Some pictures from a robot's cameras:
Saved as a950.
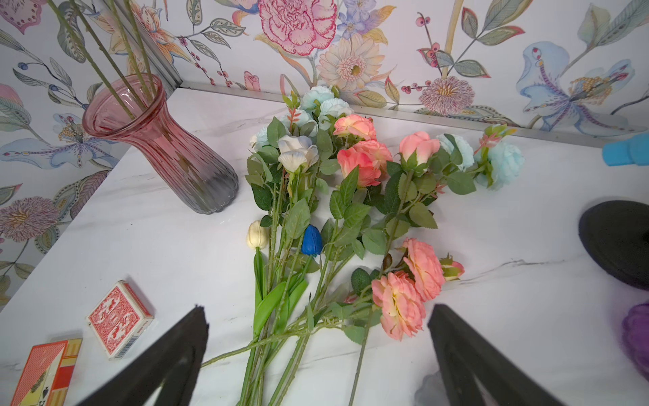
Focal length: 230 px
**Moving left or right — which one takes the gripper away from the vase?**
right

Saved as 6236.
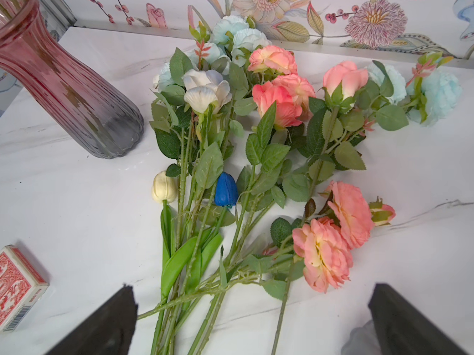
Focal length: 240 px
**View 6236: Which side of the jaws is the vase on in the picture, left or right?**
left

